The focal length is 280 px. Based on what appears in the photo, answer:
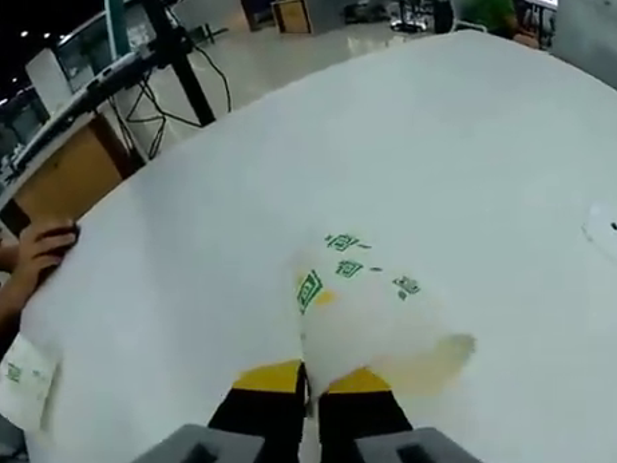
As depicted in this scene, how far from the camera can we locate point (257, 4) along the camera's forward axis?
4.023m

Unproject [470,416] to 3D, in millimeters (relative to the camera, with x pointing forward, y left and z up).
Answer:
(105, -85, -99)

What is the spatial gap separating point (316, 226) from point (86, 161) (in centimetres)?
167.2

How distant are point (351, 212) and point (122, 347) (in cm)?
21.6

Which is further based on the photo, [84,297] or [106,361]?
[84,297]

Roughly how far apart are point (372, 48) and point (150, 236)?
317.0 centimetres

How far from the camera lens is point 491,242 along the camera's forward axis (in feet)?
0.547

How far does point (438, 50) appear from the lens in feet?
1.448

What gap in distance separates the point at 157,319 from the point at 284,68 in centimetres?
297.5

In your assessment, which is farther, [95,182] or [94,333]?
[95,182]

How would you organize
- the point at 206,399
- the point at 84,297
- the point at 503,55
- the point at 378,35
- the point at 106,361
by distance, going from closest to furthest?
the point at 206,399, the point at 106,361, the point at 84,297, the point at 503,55, the point at 378,35

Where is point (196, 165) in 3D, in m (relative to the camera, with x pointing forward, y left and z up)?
(0.314, 0.137, 0.080)

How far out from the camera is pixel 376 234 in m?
0.195

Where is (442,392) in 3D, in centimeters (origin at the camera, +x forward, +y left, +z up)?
(11.7, -7.0, -8.5)

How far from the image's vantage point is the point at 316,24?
3.360m

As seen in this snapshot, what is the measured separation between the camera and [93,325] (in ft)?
0.635

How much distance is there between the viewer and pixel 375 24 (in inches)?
136.90

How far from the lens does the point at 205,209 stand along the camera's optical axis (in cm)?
25.5

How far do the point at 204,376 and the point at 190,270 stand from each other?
88 millimetres

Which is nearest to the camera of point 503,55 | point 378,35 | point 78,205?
point 503,55

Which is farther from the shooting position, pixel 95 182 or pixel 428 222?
pixel 95 182

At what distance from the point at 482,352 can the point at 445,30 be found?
3.666 metres

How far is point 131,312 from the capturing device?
195 millimetres
